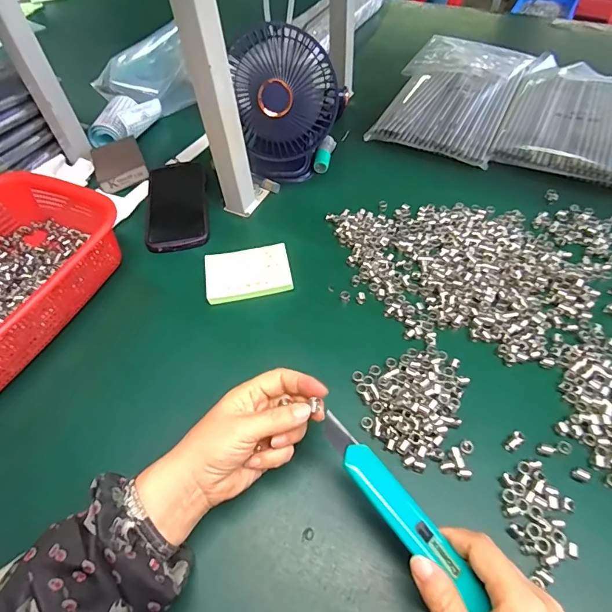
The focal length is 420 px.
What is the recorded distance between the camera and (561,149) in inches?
23.67

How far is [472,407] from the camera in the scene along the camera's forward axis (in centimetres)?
38.0

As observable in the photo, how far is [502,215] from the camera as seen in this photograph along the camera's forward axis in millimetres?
530

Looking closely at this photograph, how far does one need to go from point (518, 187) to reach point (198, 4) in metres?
0.445

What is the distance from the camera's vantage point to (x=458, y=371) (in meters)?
0.400

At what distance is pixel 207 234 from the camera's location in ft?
1.763

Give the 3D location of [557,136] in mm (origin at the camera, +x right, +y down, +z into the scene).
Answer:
(375, -252, 621)

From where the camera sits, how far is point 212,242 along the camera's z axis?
532 millimetres

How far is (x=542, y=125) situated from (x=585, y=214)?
0.198 m

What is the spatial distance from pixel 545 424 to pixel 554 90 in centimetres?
60.5

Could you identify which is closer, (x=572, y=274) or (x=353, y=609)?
(x=353, y=609)

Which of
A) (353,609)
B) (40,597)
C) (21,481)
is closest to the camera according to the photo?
(40,597)

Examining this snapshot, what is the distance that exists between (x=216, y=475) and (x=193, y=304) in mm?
228

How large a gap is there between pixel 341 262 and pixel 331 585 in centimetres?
32.2

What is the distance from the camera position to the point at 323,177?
0.612 metres

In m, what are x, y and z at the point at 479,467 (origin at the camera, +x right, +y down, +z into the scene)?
(0.144, 0.134, 0.347)

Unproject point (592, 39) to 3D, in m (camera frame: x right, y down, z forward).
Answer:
(0.573, -0.533, 0.836)

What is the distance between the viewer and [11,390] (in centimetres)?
42.2

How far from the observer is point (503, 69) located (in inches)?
28.46

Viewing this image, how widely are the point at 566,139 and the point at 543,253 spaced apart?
0.250 metres

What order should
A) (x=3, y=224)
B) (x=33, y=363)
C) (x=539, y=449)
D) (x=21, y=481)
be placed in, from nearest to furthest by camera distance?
1. (x=539, y=449)
2. (x=21, y=481)
3. (x=33, y=363)
4. (x=3, y=224)

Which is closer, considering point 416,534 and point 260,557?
point 416,534
